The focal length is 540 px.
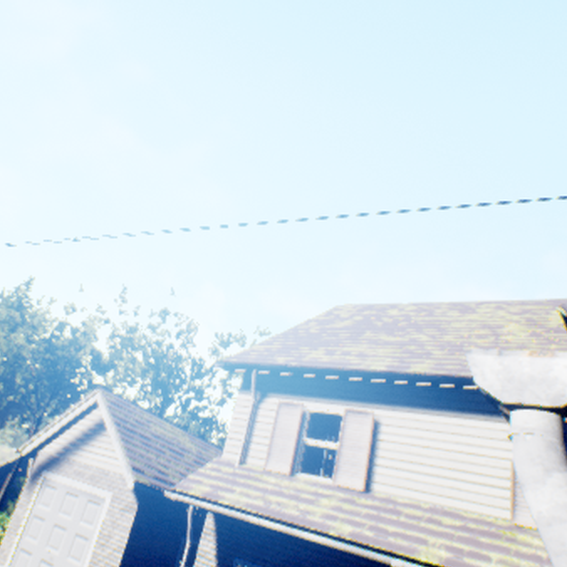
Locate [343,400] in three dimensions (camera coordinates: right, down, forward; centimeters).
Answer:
(122, 261, 1295)

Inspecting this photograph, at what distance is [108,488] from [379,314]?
9868 millimetres

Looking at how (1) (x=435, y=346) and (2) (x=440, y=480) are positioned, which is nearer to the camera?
(2) (x=440, y=480)

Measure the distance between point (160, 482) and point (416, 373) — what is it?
7.69m

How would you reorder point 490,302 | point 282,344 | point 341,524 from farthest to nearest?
point 490,302 → point 282,344 → point 341,524

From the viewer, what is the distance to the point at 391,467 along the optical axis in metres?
11.7

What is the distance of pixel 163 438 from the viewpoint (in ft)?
57.2

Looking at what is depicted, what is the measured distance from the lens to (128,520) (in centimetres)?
1422

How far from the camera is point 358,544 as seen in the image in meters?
10.1

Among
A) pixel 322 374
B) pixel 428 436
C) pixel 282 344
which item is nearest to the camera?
pixel 428 436

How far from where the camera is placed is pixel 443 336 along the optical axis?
14.7 meters

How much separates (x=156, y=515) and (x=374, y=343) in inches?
297

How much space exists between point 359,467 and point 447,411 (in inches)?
82.2

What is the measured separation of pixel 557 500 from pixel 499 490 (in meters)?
10.5

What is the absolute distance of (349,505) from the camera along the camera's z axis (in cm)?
1122

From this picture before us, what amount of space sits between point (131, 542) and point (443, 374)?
29.4 feet

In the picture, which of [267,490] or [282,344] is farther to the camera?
[282,344]

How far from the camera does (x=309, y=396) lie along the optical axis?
13.4m

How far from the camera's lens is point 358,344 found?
1488 centimetres

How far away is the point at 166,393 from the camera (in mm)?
48866

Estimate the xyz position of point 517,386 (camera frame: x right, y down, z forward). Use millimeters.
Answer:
(499, 222, 1330)

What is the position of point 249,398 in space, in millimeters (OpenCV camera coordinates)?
(-1005, 2938, 14232)

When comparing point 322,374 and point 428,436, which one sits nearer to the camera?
point 428,436
